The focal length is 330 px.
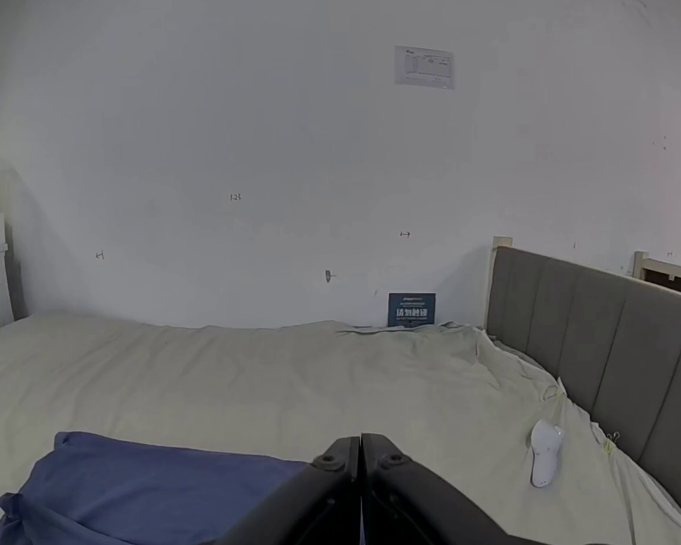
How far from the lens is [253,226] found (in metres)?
1.18

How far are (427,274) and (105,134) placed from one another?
4.763 ft

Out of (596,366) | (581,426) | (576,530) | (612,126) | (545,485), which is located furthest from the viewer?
(612,126)

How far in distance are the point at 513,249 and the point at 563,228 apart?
43.2 cm

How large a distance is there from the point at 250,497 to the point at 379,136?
1115 millimetres

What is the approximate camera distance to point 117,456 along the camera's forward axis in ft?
1.43

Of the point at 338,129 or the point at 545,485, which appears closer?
the point at 545,485

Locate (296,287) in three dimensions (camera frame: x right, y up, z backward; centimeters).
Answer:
(-16.0, -5.5, -121.0)

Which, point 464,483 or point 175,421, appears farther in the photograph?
point 175,421

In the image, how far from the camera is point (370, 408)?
2.076ft

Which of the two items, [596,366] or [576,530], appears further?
[596,366]

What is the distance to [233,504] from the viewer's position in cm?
38.1

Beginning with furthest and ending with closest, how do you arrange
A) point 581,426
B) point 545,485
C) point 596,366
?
point 596,366, point 581,426, point 545,485

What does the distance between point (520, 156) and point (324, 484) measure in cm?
135.1

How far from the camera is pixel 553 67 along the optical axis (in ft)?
3.40

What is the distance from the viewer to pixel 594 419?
472 mm

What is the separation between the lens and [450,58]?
1057 mm

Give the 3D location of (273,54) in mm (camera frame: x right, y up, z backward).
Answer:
(-262, 816, -1067)

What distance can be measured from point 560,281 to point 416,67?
0.91m

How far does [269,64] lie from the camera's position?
3.525ft

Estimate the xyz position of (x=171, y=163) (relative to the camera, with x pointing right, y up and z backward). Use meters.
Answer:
(-0.649, 0.421, -1.139)

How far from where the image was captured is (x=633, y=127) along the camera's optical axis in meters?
1.05

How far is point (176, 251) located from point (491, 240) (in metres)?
1.20
